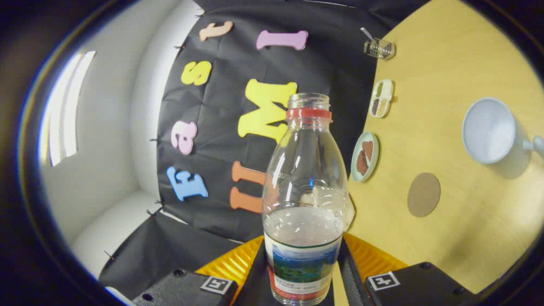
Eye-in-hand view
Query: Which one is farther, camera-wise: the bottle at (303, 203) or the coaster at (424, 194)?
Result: The coaster
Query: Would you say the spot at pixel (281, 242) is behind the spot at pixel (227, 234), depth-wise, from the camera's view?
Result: No
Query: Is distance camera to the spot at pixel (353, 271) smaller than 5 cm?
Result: No
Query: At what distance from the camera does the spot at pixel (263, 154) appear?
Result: About 88.7 cm
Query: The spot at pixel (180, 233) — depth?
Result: About 96.4 cm
